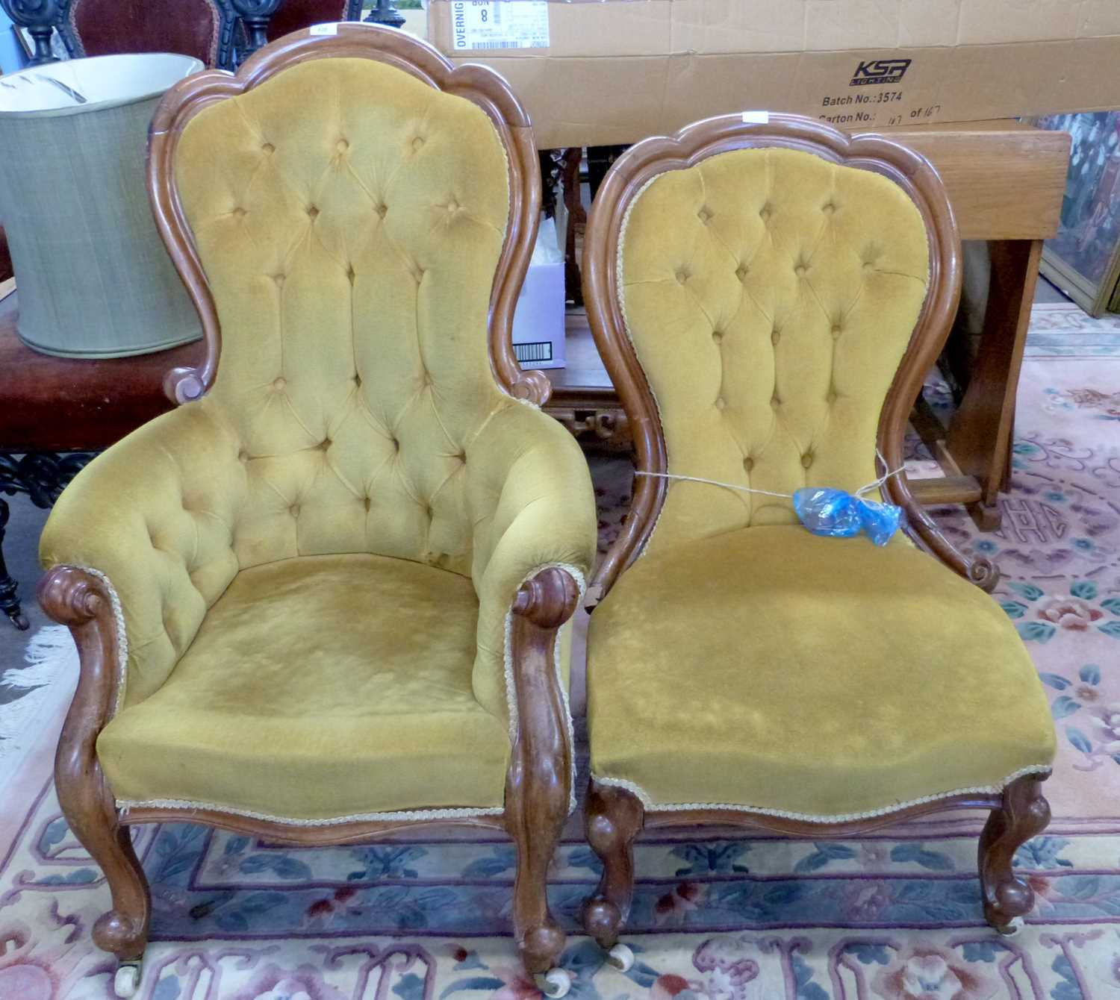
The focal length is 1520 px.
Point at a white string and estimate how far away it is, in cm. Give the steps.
Location: (773, 492)
Edge pixels: (636, 475), (903, 470)
Size in the image = sqrt((903 - 636)^2 + (475 - 470)^2) = 267 px
Physical size: about 33.7 cm
Distance = focal length * physical size / size in the image = 1520 * 33.7 / 267 = 191.9 cm
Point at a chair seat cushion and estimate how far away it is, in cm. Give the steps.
Location: (809, 677)
Edge pixels: (590, 663), (1044, 697)
Size in the image = sqrt((1044 - 590)^2 + (697 - 663)^2) = 455 px
Physical size: about 50.3 cm
Distance = focal length * physical size / size in the image = 1520 * 50.3 / 455 = 168.0 cm
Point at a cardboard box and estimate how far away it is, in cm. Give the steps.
Location: (541, 306)
Edge pixels: (537, 367), (549, 219)
Size in the image = sqrt((549 - 537)^2 + (367 - 219)^2) = 148 px
Physical size: about 24.1 cm
Distance = focal length * physical size / size in the image = 1520 * 24.1 / 148 = 247.5 cm
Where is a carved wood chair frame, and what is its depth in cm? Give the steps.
Location: (529, 608)
Edge pixels: (313, 843), (361, 24)
Size in the image = sqrt((361 - 313)^2 + (843 - 24)^2) = 820 px
Physical size: about 91.9 cm
Distance = focal length * physical size / size in the image = 1520 * 91.9 / 820 = 170.4 cm
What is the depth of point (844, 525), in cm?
189.5
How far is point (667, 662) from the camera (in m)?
1.702
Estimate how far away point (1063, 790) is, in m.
1.994
